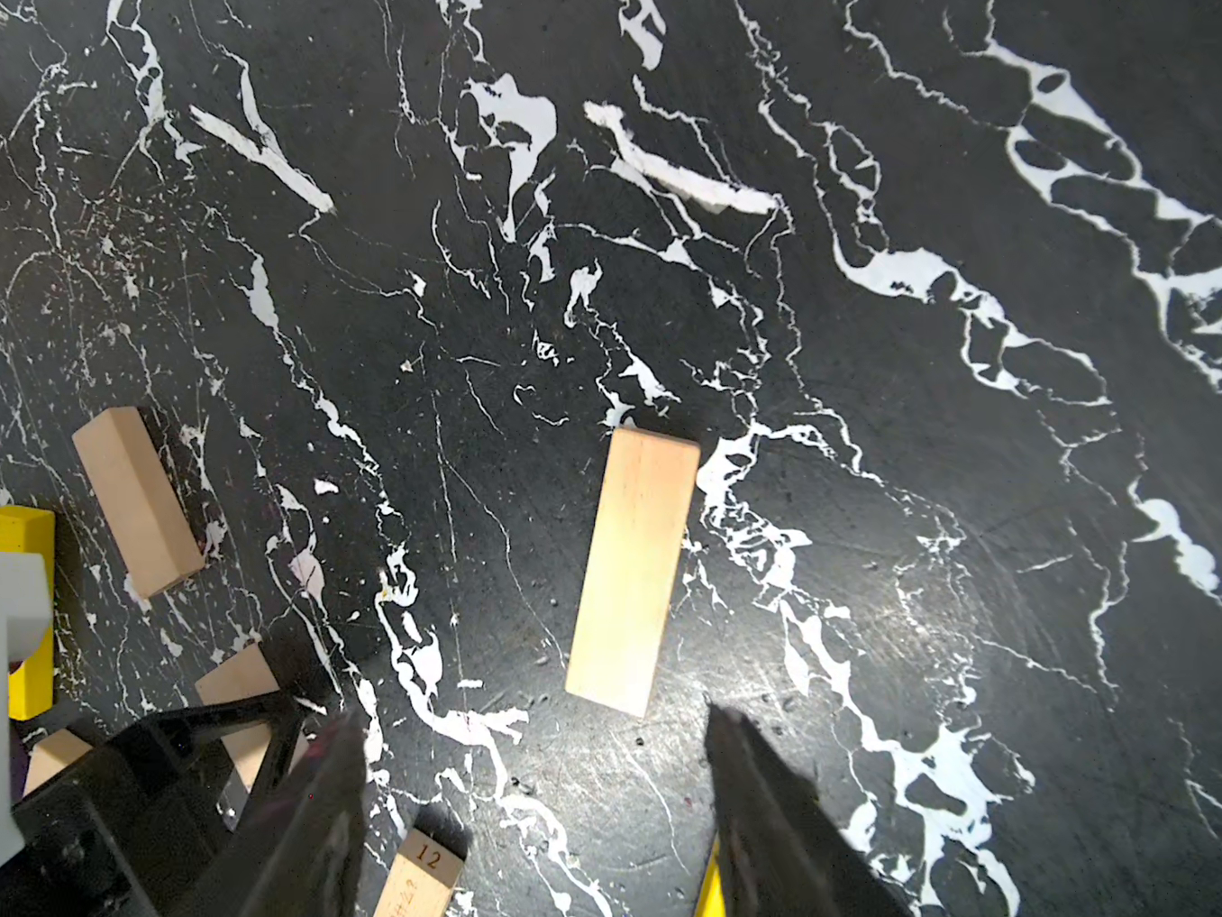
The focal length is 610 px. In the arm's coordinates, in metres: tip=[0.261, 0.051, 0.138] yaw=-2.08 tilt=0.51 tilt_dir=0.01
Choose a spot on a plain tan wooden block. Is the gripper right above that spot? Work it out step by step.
Plain tan wooden block: pixel (649, 470)
Going straight down, the gripper lands at: (635, 548)
Offset right in the image ≈ 0.004 m
Offset up in the image ≈ 0.025 m
Image right, in the arm's axes = (cos(yaw), sin(yaw)) = (cos(-2.08), sin(-2.08)) = (-0.487, -0.873)
Image up, in the arm's axes = (-sin(yaw), cos(yaw)) = (0.873, -0.487)
Move = offset right · image right + offset up · image up = 0.004 · (-0.487, -0.873) + 0.025 · (0.873, -0.487) = (0.020, -0.016) m
Target = tip + move = (0.261, 0.051) + (0.020, -0.016) = (0.281, 0.035) m
Distance to move = √(0.020² + (-0.016)²) = 0.026 m
Lined up (within 0.02 m)? 0.026 ≥ 0.02, so no
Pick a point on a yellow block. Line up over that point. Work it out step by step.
Yellow block: pixel (18, 530)
Going straight down, the gripper lands at: (635, 548)
Offset right in the image ≈ -0.282 m
Offset up in the image ≈ -0.014 m (measured parallel to the ground, though from here the point appears above the landing spot)
Image right, in the arm's axes = (cos(yaw), sin(yaw)) = (cos(-2.08), sin(-2.08)) = (-0.487, -0.873)
Image up, in the arm's axes = (-sin(yaw), cos(yaw)) = (0.873, -0.487)
Move = offset right · image right + offset up · image up = -0.282 · (-0.487, -0.873) + (-0.014) · (0.873, -0.487) = (0.125, 0.253) m
Target = tip + move = (0.261, 0.051) + (0.125, 0.253) = (0.386, 0.304) m
Distance to move = √(0.125² + 0.253²) = 0.282 m
Lined up to begin with (within 0.02 m)? 0.282 ≥ 0.02, so no
